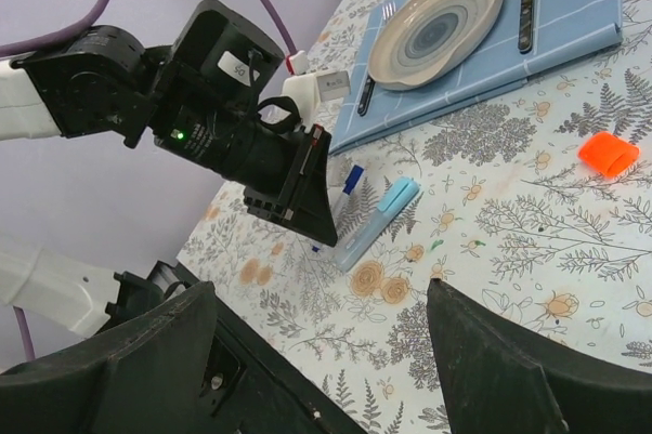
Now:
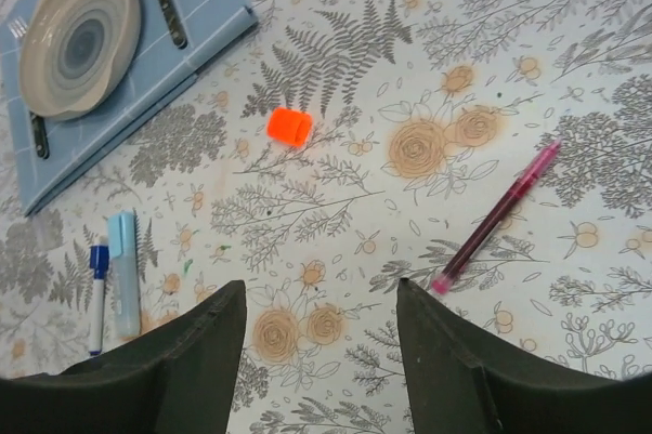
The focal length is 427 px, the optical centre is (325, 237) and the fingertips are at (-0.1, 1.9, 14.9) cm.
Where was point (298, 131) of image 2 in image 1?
[615, 162]
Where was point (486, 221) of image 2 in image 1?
out of view
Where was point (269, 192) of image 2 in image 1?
[550, 210]
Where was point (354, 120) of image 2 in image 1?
out of view
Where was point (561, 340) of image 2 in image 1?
out of view
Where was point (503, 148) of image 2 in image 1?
out of view
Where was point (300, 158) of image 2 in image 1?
[603, 190]
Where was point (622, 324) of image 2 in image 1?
out of view
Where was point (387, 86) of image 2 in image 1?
out of view
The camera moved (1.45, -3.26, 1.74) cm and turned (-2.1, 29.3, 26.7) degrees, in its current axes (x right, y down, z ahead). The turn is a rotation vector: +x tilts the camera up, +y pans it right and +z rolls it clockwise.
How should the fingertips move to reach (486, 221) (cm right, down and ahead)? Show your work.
Match in image 1: out of view, so can't triangulate
Depth ≈ 26.3 cm
Right of the camera = (x - centre x) · depth / focal length = (486 - 325) · 26.3 / 427 = 9.9 cm
Down from the camera = (y - centre y) · depth / focal length = (221 - 237) · 26.3 / 427 = -1.0 cm
From the fingertips = (right, down, depth) - fingertips = (9.9, -1.0, 26.3) - (-0.1, 1.9, 14.9) = (10.0, -2.9, 11.4) cm
Between the fingers? no
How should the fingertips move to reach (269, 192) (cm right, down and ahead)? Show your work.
Match in image 1: (550, 210)
Lens distortion: small
Without the rotation = (550, 210) rotated by (2.1, -29.3, -26.7) degrees = (286, 157)
Parallax in y = 157 - 192 = -35 px
Pixels from centre = 157 - 237 = -80 px
Depth = (focal length · move down - pixels from centre · move ahead) / parallax = (427 · (-3.26) - (-80) · 1.74) / (-35) = (-1392.02 - (-139.2)) / (-35) = -1252.82 / (-35) = 35.8 cm
Right of the camera = (x - centre x) · depth / focal length = (269 - 325) · 35.8 / 427 = -4.7 cm
Down from the camera = (y - centre y) · depth / focal length = (192 - 237) · 35.8 / 427 = -3.8 cm
From the fingertips = (right, down, depth) - fingertips = (-4.7, -3.8, 35.8) - (-0.1, 1.9, 14.9) = (-4.6, -5.7, 20.9) cm
Between the fingers? no
